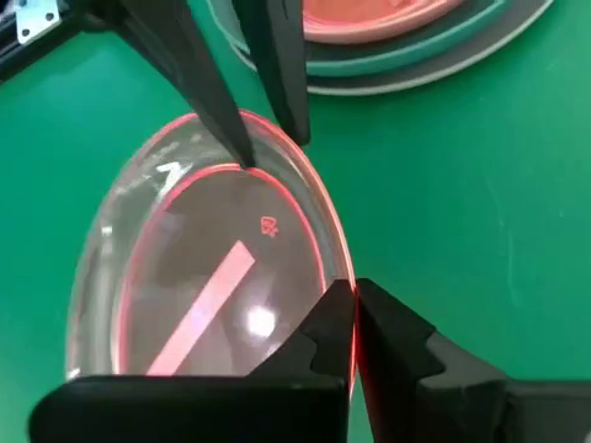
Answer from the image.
How far does the camera sit from the surface at (118, 421), in inches?

Roughly 1.4 inches.

Which object has the greater depth, the surface at (358, 231) or the surface at (255, 213)?

The surface at (358, 231).

How far into the scene is the surface at (553, 181), counting from the camera, in inches?

Roughly 8.2 inches.

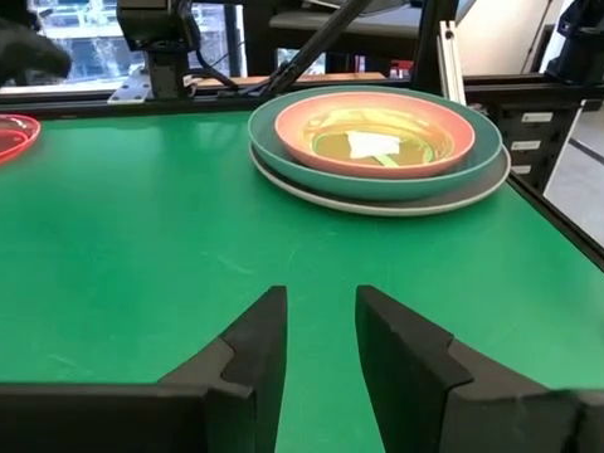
How far does the camera sit from the surface at (512, 113), in inches?

Roughly 23.7 inches.

Which object has the greater depth, the surface at (496, 407) or the surface at (64, 144)?

The surface at (64, 144).

How far into the scene is the surface at (424, 347), counting from the camera, in inches?

Roughly 2.8 inches.

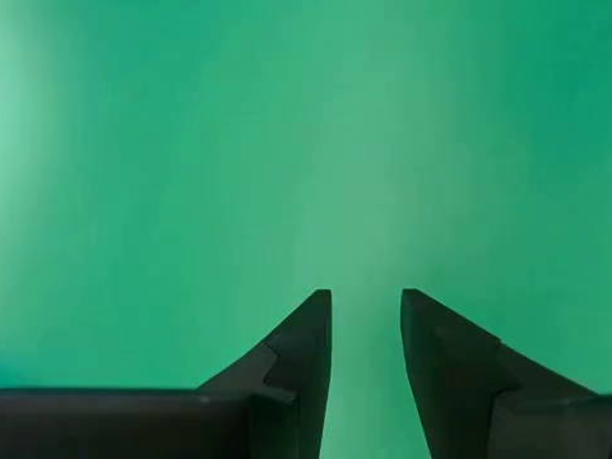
How far does the camera sit from the surface at (22, 134), in inches?

Roughly 11.6 inches.

Which object has the greater depth, the surface at (237, 213) or the surface at (473, 219)?

The surface at (237, 213).

How far into the scene is the surface at (233, 251), counting from the camera, in inches?

Roughly 9.4 inches.

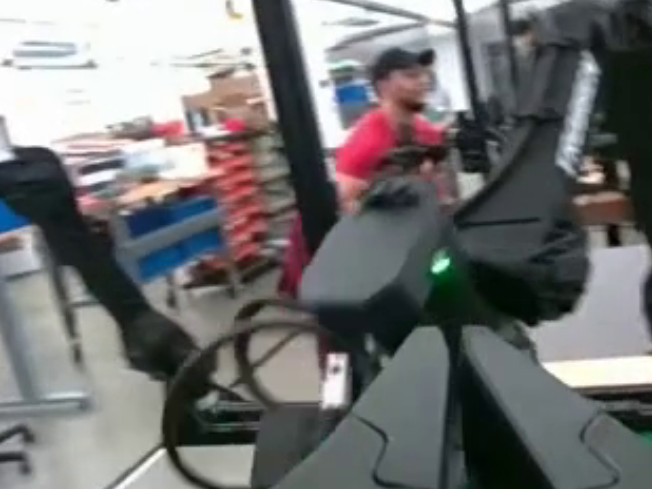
How far does the camera sit from the surface at (180, 357), in inches?

Roughly 34.3 inches.

Which object has the greater depth, the surface at (207, 93) or the surface at (195, 209)?

The surface at (207, 93).

How far into the scene is the surface at (553, 222), counting from the camera, in inches?

Roughly 13.7 inches.

